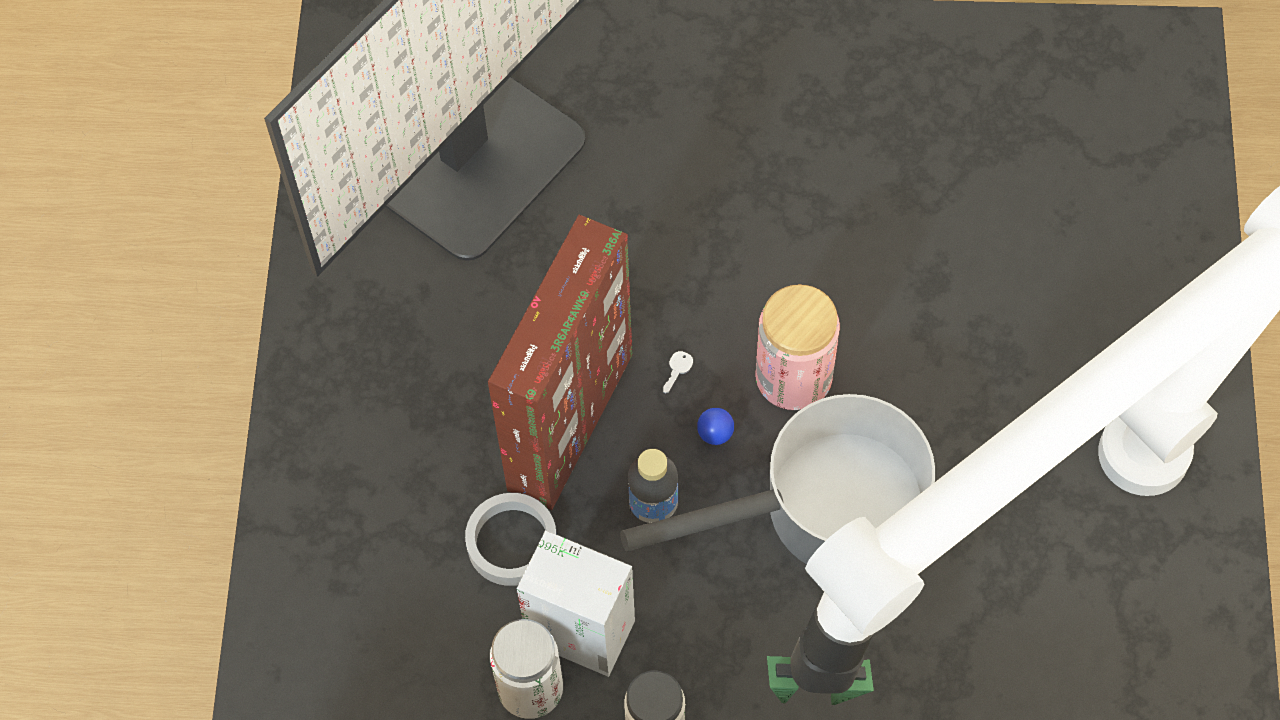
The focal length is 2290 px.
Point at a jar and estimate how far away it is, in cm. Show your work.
Pixel: (796, 347)
Edges: (758, 343), (836, 350)
Span in the image = sqrt((836 - 758)**2 + (350 - 343)**2) = 78 px
Physical span ~ 8.1 cm
Distance = focal length * physical span / span in the image = 2290 * 8.1 / 78 = 237.8 cm
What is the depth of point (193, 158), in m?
3.46
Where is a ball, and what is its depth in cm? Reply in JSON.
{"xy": [715, 426], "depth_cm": 244.4}
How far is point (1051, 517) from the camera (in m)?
2.43
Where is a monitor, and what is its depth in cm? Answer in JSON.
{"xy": [424, 126], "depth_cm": 245.2}
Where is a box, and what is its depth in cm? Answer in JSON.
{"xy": [563, 361], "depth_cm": 223.0}
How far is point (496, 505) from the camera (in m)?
2.43
